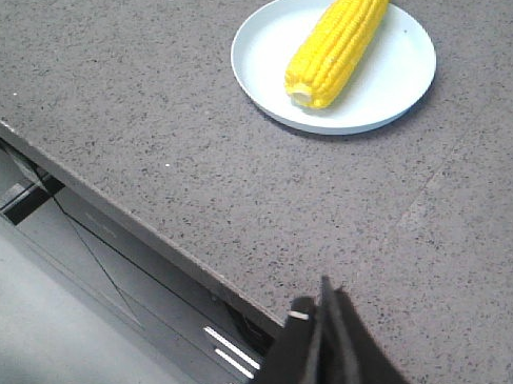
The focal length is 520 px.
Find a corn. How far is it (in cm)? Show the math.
Pixel: (338, 36)
Edges: (320, 18), (366, 51)
Span in the image = sqrt((366 - 320)^2 + (51 - 18)^2) = 57 px
True span: about 4.8 cm
Distance = focal length * true span / span in the image = 520 * 4.8 / 57 = 43.8 cm
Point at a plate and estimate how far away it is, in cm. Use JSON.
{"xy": [265, 53], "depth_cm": 49.0}
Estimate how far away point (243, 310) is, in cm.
37.4
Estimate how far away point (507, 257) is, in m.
0.38
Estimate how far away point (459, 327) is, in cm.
34.6
